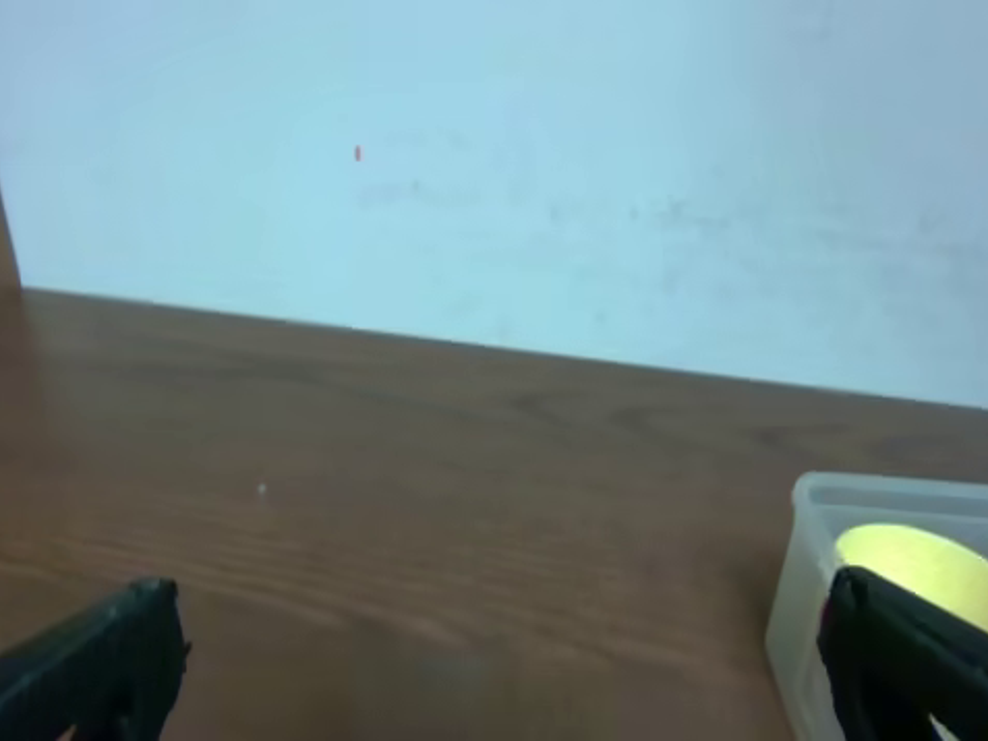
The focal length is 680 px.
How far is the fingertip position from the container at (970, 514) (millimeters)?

314

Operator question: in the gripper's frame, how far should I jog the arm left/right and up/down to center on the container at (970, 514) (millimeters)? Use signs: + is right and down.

(224, 126)

